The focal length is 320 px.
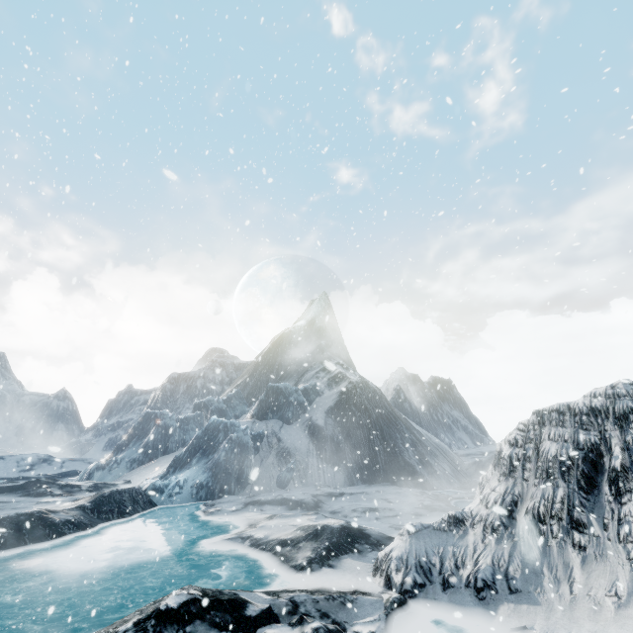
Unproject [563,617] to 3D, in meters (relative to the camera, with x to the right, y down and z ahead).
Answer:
(5.05, 6.16, 6.47)

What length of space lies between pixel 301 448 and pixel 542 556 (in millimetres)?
22877

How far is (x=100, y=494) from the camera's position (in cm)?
1819

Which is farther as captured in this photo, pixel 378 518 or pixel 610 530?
pixel 378 518

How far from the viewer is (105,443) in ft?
247

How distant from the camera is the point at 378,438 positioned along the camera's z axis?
30.5m

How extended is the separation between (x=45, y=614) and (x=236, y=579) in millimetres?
4666

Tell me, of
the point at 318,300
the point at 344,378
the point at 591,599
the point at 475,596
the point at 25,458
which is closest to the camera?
the point at 591,599

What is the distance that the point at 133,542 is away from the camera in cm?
1372

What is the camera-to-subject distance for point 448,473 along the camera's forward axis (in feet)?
98.6

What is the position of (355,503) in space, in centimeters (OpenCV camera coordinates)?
(245, 1176, 1986)

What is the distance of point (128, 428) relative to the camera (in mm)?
77188

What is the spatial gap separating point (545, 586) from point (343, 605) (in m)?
4.64

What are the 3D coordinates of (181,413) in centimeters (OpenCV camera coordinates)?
(-3183, 2297, 7462)

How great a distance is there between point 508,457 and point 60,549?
676 inches

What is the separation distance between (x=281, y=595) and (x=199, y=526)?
10764 mm

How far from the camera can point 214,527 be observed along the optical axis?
15320 millimetres

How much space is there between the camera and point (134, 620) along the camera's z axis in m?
5.48

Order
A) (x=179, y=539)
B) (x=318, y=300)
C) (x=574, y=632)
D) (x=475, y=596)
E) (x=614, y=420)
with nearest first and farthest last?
(x=574, y=632) < (x=475, y=596) < (x=614, y=420) < (x=179, y=539) < (x=318, y=300)

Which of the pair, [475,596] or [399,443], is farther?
[399,443]

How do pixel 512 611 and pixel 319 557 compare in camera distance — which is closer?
pixel 512 611

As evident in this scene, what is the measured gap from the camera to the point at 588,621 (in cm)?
624

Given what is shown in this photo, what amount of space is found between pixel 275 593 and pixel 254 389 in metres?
43.8
